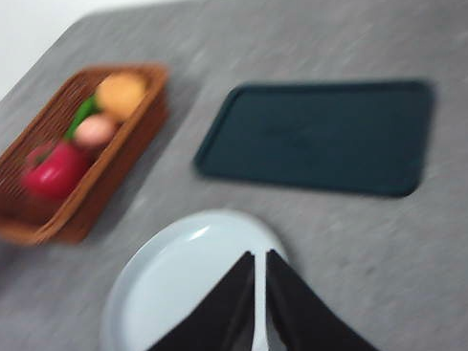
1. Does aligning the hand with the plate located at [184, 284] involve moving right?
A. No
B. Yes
A
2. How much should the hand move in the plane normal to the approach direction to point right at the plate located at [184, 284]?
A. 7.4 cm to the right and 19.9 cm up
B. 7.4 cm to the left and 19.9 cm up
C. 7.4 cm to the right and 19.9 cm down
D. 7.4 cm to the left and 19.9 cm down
D
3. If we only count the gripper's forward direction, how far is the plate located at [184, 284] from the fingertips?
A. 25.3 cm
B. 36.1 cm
A
